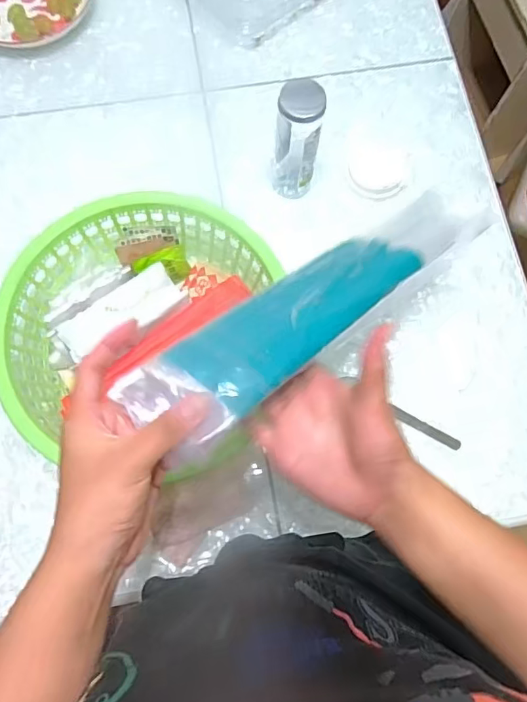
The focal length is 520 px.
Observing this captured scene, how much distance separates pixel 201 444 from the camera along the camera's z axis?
0.334m

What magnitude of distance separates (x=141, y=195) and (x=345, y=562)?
0.446 metres

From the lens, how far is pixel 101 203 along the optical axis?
589 millimetres

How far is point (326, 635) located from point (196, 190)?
0.592m

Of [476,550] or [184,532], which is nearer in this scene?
[476,550]

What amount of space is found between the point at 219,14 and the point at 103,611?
81.5cm

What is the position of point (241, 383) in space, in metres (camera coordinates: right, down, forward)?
(-0.015, 0.022, 0.344)

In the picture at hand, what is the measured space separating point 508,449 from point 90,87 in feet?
2.499

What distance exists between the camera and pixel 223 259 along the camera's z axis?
2.114 feet

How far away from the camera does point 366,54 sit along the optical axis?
2.553 ft

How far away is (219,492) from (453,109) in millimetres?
633

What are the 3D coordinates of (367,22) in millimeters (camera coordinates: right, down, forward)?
(159, -502, 789)

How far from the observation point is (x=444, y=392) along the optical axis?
67.0 centimetres

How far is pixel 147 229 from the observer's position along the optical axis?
2.084 ft

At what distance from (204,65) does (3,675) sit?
77.0cm

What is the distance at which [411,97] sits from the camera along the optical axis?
76.4cm

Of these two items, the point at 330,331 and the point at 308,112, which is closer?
the point at 330,331

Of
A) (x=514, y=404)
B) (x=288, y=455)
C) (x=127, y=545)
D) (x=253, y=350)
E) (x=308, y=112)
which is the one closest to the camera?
(x=127, y=545)

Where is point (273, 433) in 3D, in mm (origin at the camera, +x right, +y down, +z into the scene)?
(8, 65, 403)

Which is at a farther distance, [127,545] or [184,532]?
[184,532]

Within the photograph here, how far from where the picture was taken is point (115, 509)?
30.9 cm

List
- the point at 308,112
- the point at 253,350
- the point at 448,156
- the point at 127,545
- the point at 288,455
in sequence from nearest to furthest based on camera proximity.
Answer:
1. the point at 127,545
2. the point at 253,350
3. the point at 288,455
4. the point at 308,112
5. the point at 448,156

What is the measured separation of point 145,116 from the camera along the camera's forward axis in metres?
0.744
